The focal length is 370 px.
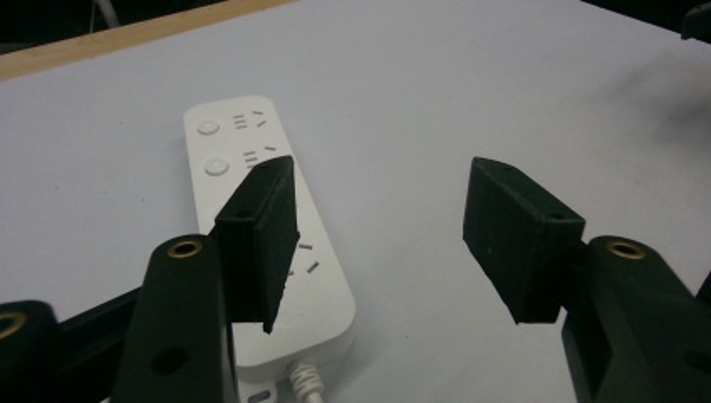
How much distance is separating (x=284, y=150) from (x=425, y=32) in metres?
0.29

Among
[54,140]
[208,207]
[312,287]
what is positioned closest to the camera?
[312,287]

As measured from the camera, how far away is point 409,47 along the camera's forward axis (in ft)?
1.37

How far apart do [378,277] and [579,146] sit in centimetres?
22.5

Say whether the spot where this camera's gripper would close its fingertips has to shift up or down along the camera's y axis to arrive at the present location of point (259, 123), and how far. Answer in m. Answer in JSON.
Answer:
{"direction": "up", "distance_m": 0.053}

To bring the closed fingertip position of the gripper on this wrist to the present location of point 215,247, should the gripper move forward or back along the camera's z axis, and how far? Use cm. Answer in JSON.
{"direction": "back", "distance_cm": 3.3}

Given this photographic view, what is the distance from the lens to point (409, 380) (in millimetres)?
188

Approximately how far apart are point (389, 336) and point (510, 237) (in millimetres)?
135

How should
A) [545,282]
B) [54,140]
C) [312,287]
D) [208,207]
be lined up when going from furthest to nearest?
1. [54,140]
2. [208,207]
3. [312,287]
4. [545,282]

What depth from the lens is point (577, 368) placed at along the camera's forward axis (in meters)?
0.07

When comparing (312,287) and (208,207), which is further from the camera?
(208,207)

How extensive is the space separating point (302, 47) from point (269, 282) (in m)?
0.38

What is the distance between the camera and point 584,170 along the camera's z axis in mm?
298

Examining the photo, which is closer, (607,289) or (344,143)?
(607,289)

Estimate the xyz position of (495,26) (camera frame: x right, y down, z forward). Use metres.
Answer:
(0.180, -0.227, 0.467)

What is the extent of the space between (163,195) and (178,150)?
4.8 cm

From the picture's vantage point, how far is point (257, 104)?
0.28 metres

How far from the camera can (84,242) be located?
0.23m

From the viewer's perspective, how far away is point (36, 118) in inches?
11.98

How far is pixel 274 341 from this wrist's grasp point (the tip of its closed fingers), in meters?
0.10

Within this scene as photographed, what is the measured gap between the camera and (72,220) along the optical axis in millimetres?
241

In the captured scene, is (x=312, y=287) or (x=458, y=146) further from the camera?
(x=458, y=146)

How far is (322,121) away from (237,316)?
25.9 cm

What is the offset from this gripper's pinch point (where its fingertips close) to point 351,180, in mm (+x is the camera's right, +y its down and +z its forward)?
(-8, -12, 171)

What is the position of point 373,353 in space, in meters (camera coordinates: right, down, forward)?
(0.009, 0.082, 0.197)

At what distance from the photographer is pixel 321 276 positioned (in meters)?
0.19

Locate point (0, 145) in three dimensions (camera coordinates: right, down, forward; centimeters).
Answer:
(-27.7, -4.4, 28.2)
